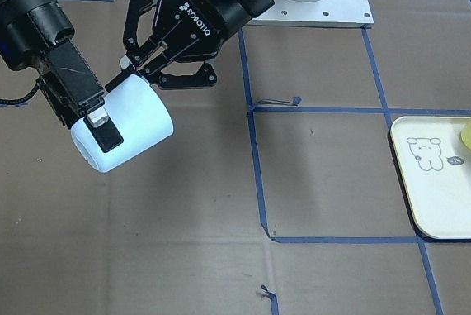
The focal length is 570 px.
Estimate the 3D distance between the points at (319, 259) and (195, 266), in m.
0.19
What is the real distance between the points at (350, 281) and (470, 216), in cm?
23.6
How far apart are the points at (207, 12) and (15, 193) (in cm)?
45.5
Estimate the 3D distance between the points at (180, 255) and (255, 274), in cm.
11.2
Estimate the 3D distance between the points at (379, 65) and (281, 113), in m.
0.22
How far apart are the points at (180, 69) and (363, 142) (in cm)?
33.5
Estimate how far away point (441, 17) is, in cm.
110.3
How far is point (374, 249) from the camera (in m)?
0.87
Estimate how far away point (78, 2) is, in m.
1.09
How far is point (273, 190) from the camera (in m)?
0.91
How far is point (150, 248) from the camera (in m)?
0.85
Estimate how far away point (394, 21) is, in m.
1.10
